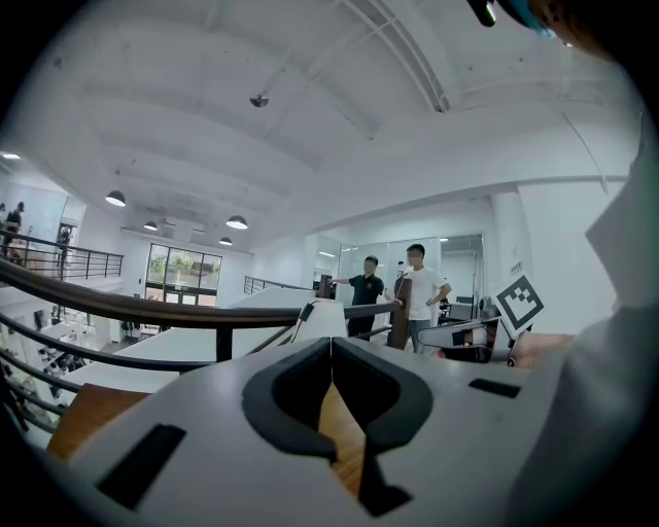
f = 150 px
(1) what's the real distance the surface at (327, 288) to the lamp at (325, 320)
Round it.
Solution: Approximately 2.1 m.
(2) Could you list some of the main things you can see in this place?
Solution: Railings, hanging lamps, people, windows, a black-and-white marker, gripper jaws
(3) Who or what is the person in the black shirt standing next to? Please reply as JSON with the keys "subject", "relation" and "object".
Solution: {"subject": "person in black shirt", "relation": "next to", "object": "person in white shirt"}
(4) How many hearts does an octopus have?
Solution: An octopus has three hearts.
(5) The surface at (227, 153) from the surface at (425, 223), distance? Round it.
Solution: I get 4.4 m.
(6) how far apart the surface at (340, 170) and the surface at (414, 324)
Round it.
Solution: I get 2.6 m.
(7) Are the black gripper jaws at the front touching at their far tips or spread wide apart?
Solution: The tips of the black jaws are touching, or very nearly so.
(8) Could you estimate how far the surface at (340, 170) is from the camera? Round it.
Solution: Depth: 2.5 m.
